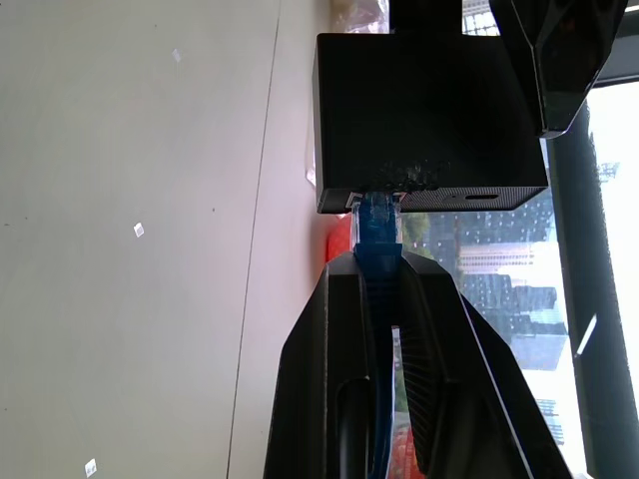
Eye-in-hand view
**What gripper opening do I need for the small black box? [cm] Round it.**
5 centimetres

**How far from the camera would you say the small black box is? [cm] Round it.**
10 centimetres

